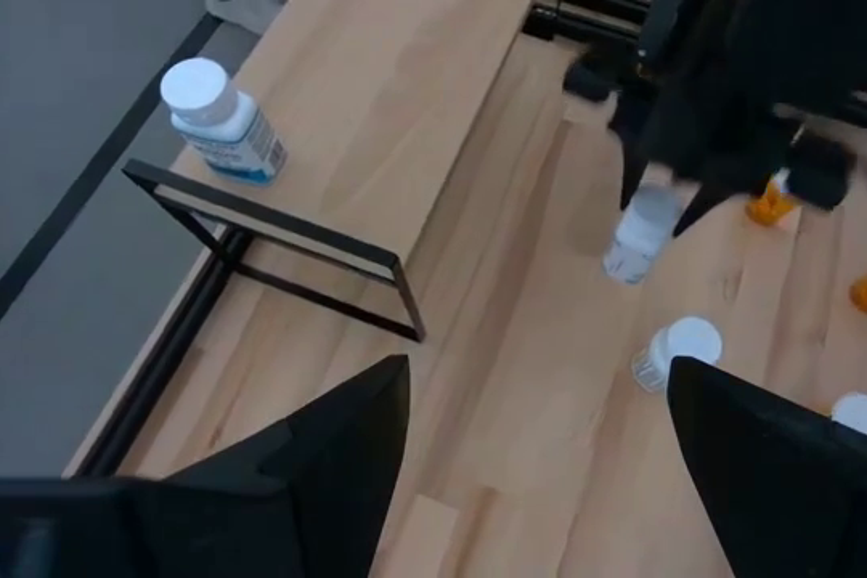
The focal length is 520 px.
[request] If I poke the cap @ (196,87) on its left side, will it slide toward the centre of the photo?
[reply] yes
[request] To move the white bottle @ (220,122) off the picture by the shortest route, should it be slid left or right?
[reply] left
[request] Would the white bottle @ (220,122) be in the half of this photo touching the neighbouring image if the neighbour went on the right?
[reply] no
